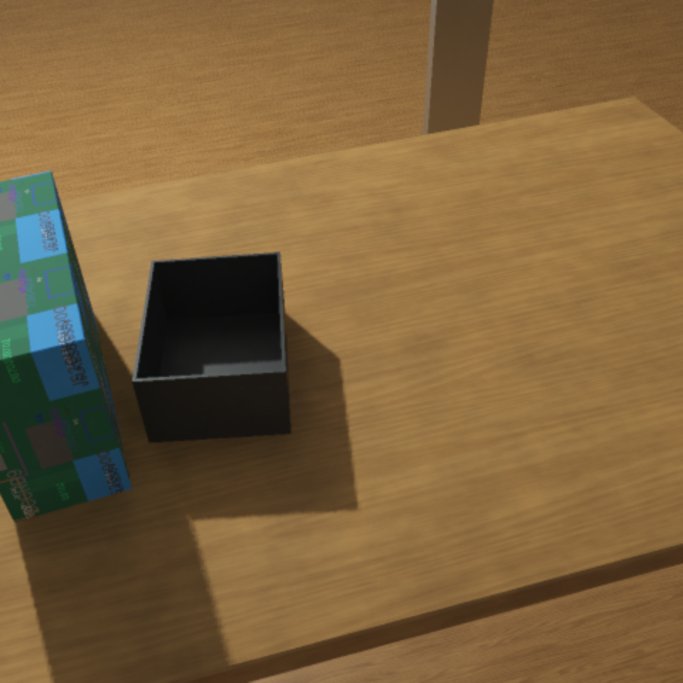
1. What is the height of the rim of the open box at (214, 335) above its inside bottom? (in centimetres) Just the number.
7.4
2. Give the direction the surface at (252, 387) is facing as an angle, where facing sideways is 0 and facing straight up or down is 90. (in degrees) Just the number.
0
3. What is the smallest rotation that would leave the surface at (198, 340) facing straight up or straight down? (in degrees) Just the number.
0
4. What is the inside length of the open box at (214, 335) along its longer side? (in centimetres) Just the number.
16.0
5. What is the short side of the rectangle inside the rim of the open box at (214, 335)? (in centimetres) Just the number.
12.0
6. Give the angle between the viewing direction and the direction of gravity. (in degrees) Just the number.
47
